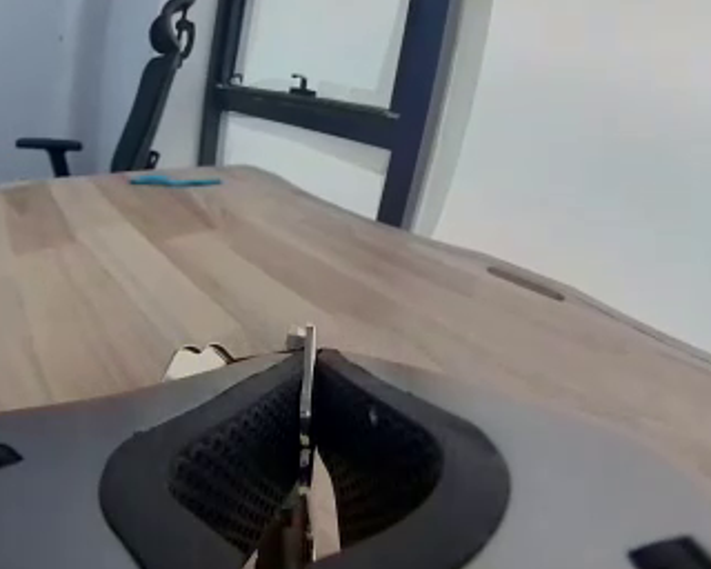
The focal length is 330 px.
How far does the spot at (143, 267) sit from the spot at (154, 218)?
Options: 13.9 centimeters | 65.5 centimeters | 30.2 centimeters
13.9 centimeters
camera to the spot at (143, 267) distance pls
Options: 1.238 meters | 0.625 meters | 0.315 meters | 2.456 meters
0.315 meters
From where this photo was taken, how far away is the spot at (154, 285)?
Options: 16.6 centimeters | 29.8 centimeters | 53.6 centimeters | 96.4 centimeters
29.8 centimeters
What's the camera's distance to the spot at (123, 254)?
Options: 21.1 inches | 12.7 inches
12.7 inches
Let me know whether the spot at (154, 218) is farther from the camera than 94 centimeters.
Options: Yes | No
No
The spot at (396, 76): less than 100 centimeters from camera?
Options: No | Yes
Yes
